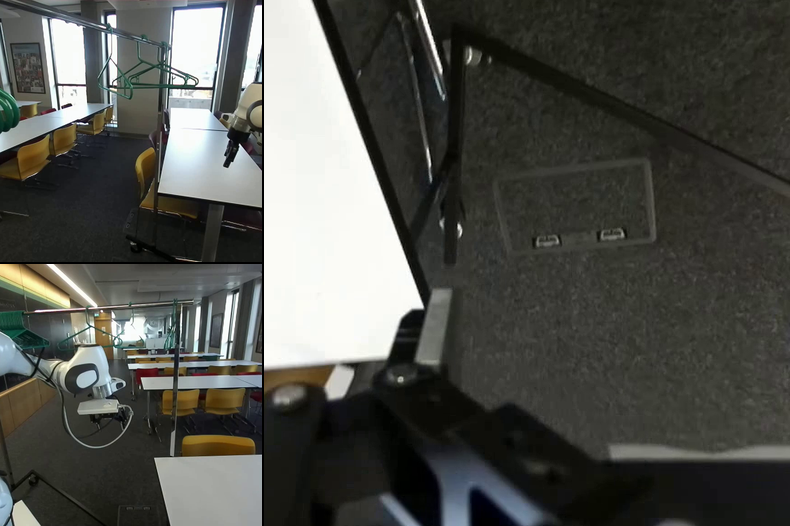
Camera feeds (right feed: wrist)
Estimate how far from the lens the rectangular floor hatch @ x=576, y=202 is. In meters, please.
About 1.38 metres
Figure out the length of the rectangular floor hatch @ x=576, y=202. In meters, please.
About 0.35 metres
